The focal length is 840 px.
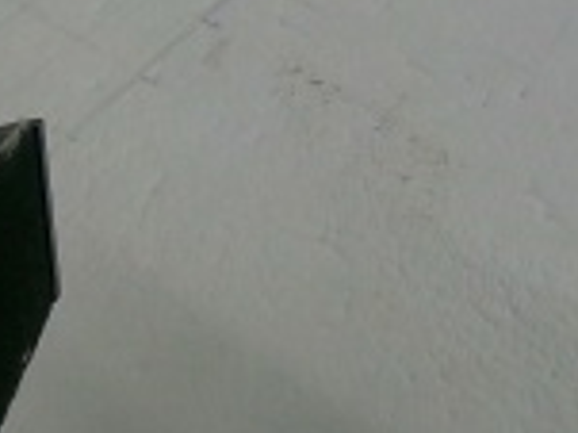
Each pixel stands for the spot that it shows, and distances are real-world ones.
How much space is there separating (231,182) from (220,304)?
0.097 feet

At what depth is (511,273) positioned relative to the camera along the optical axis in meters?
0.172

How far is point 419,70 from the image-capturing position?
0.202 m

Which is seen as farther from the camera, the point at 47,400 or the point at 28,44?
the point at 28,44

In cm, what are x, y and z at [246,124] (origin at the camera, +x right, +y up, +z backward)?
(-1.0, 2.1, -19.0)

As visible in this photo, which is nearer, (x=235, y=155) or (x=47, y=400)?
(x=47, y=400)

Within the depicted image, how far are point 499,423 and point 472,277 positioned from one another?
0.030 meters

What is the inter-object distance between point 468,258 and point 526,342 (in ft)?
0.066

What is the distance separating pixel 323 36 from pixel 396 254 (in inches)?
2.52

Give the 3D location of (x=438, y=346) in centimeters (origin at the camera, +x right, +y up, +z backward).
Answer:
(2.8, -2.4, -16.2)

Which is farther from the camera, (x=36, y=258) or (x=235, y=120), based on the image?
(x=235, y=120)

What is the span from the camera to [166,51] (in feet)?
0.662

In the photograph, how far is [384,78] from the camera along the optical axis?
0.199 metres

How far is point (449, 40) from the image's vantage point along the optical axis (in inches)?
8.19

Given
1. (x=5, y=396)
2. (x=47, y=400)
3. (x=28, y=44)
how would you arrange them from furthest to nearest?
(x=28, y=44)
(x=47, y=400)
(x=5, y=396)

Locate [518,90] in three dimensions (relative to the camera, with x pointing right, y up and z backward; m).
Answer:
(0.055, 0.031, -0.200)

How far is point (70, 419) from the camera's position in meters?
0.151

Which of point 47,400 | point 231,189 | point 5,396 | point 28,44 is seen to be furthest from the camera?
point 28,44

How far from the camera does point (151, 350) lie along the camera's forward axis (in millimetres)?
159

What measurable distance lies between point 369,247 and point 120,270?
0.167 feet

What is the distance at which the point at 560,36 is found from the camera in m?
0.210

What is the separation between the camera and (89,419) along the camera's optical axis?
15.2 centimetres

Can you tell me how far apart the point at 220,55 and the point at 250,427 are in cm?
9.2
